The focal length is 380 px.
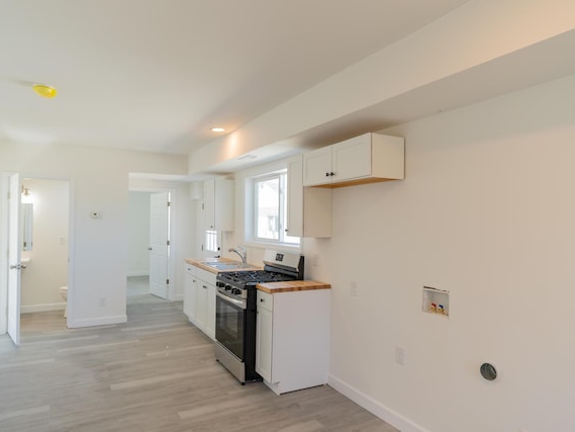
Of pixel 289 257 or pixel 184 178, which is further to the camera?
pixel 184 178

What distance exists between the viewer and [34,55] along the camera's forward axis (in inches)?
96.6

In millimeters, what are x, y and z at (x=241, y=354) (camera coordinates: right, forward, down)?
(-433, 3531, 1285)

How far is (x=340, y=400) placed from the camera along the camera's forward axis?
325 centimetres

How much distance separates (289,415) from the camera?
2982 millimetres

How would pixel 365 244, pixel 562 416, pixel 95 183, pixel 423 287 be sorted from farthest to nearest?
1. pixel 95 183
2. pixel 365 244
3. pixel 423 287
4. pixel 562 416

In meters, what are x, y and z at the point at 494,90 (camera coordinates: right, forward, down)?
(1.15, 2.15, -0.70)

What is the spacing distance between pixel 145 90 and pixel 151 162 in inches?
114

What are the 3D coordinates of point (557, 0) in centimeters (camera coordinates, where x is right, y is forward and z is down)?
(108, 156, -86)

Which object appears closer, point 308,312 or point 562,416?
point 562,416

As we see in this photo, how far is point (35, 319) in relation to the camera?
567 cm

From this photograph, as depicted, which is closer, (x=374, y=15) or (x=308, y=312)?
(x=374, y=15)

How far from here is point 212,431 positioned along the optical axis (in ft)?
8.98

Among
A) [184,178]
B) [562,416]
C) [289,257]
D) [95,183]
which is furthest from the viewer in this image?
[184,178]

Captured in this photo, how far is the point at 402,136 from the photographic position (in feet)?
9.40

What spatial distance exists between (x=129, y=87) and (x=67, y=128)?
6.06 feet

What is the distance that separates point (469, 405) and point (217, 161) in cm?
375

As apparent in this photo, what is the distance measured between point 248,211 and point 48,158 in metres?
2.86

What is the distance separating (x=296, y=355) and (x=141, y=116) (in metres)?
2.79

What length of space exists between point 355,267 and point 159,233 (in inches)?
199

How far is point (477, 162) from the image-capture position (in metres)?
2.35

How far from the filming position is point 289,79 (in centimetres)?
285

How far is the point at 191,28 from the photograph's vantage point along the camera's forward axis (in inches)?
83.8
